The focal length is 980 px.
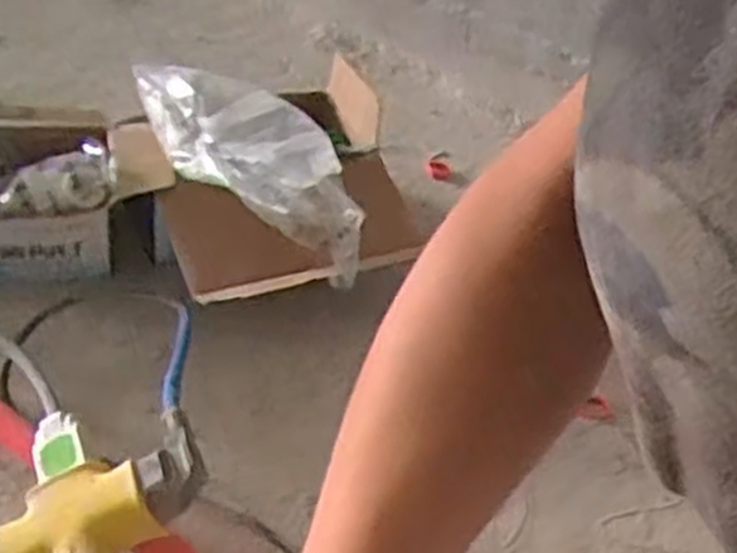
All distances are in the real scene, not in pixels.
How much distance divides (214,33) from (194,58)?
3.5 cm

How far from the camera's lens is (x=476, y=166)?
919 mm

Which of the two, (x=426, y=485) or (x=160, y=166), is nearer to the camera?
(x=426, y=485)

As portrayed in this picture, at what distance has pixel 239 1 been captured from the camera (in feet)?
3.445

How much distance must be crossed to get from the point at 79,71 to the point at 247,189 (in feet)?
1.368

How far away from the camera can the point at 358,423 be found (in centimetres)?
38.7

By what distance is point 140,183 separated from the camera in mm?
690

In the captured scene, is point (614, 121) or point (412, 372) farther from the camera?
point (412, 372)

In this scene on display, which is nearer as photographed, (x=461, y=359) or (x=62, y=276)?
(x=461, y=359)

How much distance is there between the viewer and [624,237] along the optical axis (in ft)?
0.613

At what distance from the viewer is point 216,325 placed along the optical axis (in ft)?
2.113

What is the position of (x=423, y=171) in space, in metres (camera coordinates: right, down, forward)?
(0.050, -0.094, 0.885)

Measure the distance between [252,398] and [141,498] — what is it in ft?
0.512

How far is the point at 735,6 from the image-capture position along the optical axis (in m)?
0.151

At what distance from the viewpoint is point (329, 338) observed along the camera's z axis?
0.679 meters

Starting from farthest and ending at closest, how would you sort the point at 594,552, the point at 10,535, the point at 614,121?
the point at 594,552 → the point at 10,535 → the point at 614,121

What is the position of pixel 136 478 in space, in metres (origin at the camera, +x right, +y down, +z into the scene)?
(-0.121, 0.106, 0.508)

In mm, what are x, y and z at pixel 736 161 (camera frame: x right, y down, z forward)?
(58, -18, 155)

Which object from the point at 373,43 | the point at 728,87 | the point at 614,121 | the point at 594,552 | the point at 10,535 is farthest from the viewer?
the point at 373,43

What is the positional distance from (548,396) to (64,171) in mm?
426

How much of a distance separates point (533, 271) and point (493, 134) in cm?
60.3

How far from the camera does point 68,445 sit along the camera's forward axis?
21.53 inches

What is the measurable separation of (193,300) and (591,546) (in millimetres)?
298
